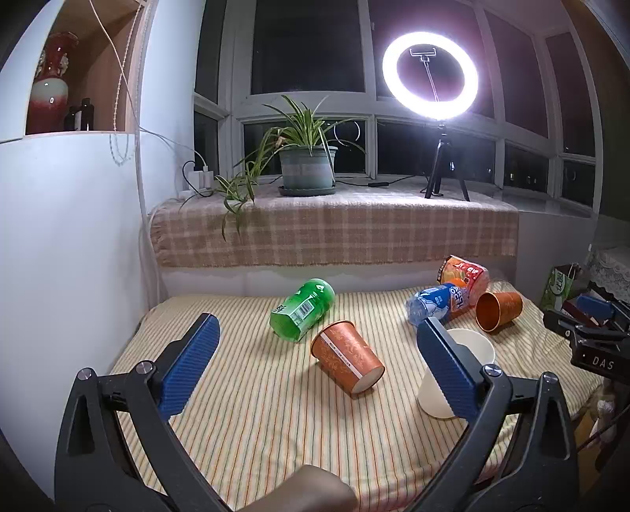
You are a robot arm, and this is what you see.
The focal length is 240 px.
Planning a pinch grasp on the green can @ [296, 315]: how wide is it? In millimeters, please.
58 mm

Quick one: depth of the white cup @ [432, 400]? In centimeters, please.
22 cm

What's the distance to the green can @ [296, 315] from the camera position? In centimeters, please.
36 cm

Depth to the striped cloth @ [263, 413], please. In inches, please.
10 in

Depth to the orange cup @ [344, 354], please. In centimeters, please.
27 cm

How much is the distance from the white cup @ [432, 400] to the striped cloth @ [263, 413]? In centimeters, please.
20 cm

